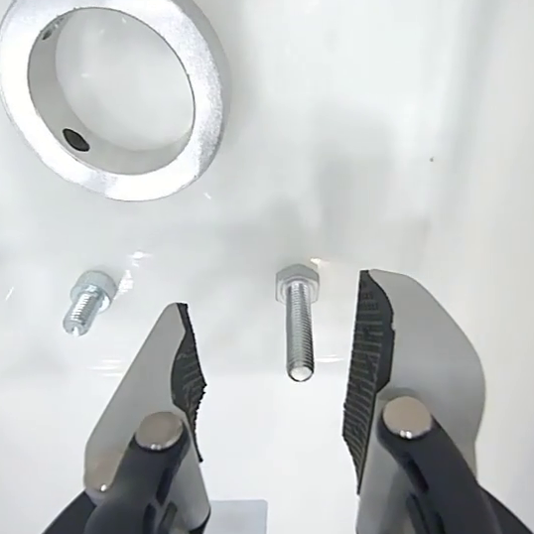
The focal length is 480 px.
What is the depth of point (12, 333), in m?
0.167
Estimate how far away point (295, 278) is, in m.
0.156
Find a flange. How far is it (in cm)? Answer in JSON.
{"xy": [35, 101], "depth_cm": 11.0}
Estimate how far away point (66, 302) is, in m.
0.159
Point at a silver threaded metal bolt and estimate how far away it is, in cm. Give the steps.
Pixel: (92, 290)
Opposite edges: (65, 330), (106, 275)
Apparent size = √((106 − 65)² + (330 − 275)²) = 69 px
Real size ≈ 2.1 cm
Depth = focal length × real size / apparent size = 480 × 2.1 / 69 = 14.6 cm
